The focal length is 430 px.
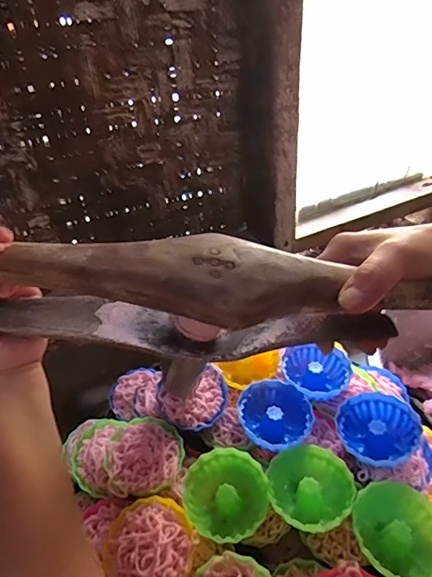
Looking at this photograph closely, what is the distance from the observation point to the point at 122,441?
35.3 cm

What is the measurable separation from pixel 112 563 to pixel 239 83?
595 mm

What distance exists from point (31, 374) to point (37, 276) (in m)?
0.077

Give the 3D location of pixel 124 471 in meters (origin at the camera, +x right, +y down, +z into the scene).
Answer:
(-0.071, 0.139, 0.339)

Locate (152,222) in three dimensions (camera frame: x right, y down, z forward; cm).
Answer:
(-10.8, -11.3, 72.1)

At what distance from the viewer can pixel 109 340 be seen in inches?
11.02

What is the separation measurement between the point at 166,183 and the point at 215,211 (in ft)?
0.358

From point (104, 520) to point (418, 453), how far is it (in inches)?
9.87

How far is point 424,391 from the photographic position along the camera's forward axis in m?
0.701

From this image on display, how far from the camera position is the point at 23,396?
27.0cm

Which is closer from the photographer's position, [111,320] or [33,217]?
[111,320]

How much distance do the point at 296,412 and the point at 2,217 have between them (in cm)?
48.0

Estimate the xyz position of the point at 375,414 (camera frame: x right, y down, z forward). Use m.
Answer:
(0.132, 0.104, 0.381)

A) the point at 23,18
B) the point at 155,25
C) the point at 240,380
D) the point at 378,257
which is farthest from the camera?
the point at 155,25

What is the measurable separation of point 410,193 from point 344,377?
0.588 metres

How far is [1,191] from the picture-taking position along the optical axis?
1.910 ft

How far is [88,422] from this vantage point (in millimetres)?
417

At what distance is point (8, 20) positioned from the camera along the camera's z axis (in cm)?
46.8

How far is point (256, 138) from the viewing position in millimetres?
687

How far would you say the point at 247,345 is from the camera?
301 millimetres

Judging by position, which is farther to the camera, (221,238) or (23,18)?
(23,18)

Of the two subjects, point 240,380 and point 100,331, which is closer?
point 100,331

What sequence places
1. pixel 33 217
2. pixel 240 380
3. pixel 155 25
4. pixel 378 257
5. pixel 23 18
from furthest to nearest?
pixel 33 217
pixel 155 25
pixel 23 18
pixel 240 380
pixel 378 257
